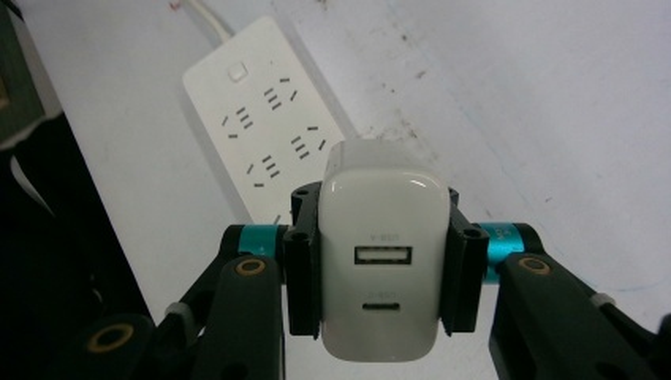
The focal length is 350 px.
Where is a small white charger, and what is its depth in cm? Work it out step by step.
Location: (383, 197)
Endpoints: (321, 246), (442, 257)
Size in pixels = √((442 − 321)² + (257 − 246)²) = 121 px
Actual size ≈ 2.9 cm
Distance = focal length × actual size / size in pixels = 350 × 2.9 / 121 = 8.4 cm
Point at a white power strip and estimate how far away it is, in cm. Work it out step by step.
Location: (271, 127)
Endpoints: (219, 152), (320, 95)
Size in pixels = √((320 − 219)² + (152 − 95)²) = 116 px
Actual size ≈ 8.5 cm
Distance = focal length × actual size / size in pixels = 350 × 8.5 / 116 = 25.6 cm
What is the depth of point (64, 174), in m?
0.35
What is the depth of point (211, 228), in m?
0.28
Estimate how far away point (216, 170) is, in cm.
28.7
